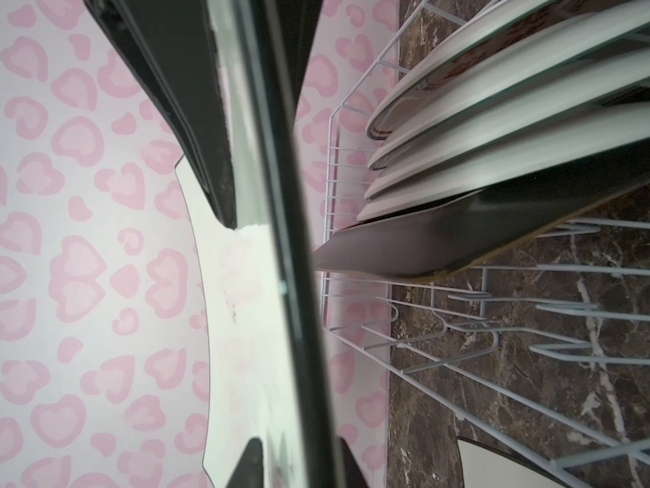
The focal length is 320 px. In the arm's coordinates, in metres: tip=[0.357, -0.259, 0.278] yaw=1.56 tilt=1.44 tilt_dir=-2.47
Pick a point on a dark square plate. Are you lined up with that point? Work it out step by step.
Dark square plate: at (465, 236)
Going straight down, the gripper lands: right of the image
Offset right in the image ≈ 0.007 m, after correcting for the viewing angle (in raw pixels, the point is left of the landing spot)
Offset up in the image ≈ 0.074 m
Image right, in the arm's axes = (cos(yaw), sin(yaw)) = (cos(1.56), sin(1.56)) = (0.011, 1.000)
Image up, in the arm's axes = (-sin(yaw), cos(yaw)) = (-1.000, 0.011)
Move = offset right × image right + offset up × image up = 0.007 × (0.011, 1.000) + 0.074 × (-1.000, 0.011) = (-0.074, 0.008) m
New position = tip + move = (0.357, -0.259) + (-0.074, 0.008) = (0.283, -0.251) m
Distance to move = √((-0.074)² + 0.008²) = 0.074 m
Lined up (within 0.02 m)? 0.074 ≥ 0.02, so no
